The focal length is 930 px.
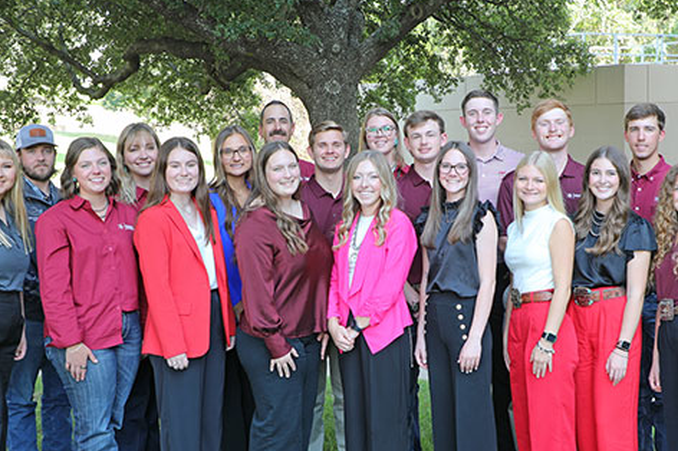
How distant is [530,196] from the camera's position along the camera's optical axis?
4.87m

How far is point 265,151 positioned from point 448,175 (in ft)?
3.26

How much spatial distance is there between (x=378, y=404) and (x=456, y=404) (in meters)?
0.42

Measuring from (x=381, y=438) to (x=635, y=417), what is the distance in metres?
1.36

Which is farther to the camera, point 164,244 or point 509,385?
point 509,385

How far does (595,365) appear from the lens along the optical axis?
4.83 metres

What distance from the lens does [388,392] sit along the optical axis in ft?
16.5

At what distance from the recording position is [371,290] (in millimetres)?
4934

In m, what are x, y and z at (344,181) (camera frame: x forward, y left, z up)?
(5.58, -0.03, 0.26)

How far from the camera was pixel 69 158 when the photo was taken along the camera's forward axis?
4958 mm

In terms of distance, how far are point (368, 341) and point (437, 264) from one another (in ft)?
1.80

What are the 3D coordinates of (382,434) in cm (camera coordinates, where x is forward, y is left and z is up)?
(504, -24, -114)

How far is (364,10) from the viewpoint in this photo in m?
13.5

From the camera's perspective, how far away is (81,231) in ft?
15.8

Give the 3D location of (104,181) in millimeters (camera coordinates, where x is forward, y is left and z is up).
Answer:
(4896, 1218, 226)

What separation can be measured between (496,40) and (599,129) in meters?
6.00

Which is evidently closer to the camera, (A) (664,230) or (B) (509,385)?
(A) (664,230)

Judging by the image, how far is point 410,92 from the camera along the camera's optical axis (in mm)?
16795

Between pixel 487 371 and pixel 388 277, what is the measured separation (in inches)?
29.2

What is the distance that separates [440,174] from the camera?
498 cm
